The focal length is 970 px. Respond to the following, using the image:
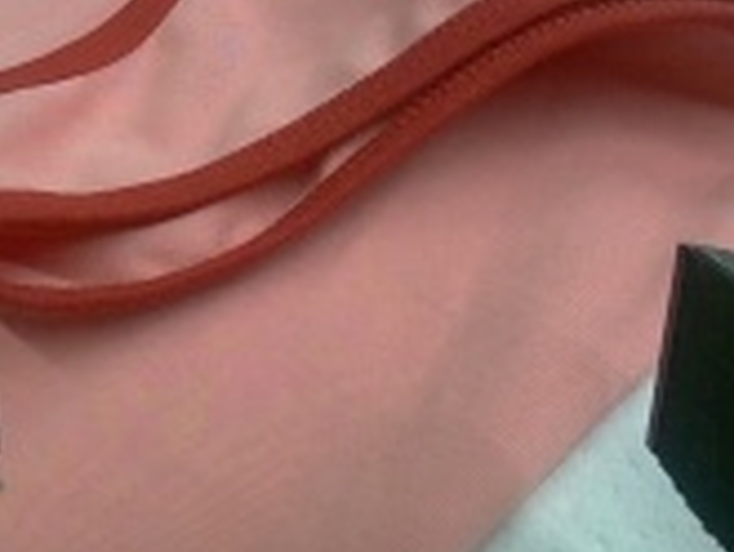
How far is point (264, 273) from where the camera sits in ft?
0.518

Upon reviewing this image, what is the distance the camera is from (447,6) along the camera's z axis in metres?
0.173

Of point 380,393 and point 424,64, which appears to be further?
point 424,64

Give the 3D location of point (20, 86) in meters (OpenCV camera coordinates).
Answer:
(-0.069, -0.038, 0.185)

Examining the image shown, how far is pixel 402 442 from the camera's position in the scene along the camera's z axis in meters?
0.136

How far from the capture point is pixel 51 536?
122mm

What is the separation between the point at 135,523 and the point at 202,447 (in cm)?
1.5

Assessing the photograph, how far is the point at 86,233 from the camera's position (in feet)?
0.519

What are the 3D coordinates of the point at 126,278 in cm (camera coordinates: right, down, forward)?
(-4.0, 0.0, 15.5)

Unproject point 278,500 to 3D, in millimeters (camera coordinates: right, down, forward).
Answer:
(-12, 30, 129)

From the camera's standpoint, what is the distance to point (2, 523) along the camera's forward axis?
0.407 feet

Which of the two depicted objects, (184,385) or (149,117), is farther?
(149,117)

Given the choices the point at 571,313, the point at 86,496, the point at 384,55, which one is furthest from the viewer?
the point at 384,55

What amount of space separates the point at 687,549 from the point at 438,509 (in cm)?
3.1

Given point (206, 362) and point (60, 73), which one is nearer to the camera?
point (206, 362)

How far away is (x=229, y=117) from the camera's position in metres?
0.180

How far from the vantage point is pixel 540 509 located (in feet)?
0.429

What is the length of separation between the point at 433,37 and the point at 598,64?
0.104 ft

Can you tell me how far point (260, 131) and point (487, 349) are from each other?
0.059 m

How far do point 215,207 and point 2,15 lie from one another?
3.92 inches

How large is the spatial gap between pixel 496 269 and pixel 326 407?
3.7cm

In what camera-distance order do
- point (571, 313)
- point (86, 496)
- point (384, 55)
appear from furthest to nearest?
point (384, 55) → point (571, 313) → point (86, 496)

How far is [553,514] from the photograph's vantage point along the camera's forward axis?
13.0 cm
